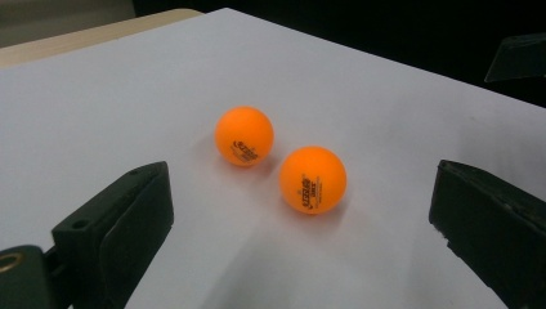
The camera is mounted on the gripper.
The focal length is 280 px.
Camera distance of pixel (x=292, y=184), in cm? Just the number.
15.4
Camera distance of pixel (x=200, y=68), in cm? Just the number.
29.7
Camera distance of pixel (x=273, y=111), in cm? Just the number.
25.3
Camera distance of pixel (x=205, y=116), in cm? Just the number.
23.6
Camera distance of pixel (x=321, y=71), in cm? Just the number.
32.2
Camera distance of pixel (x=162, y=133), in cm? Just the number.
21.5
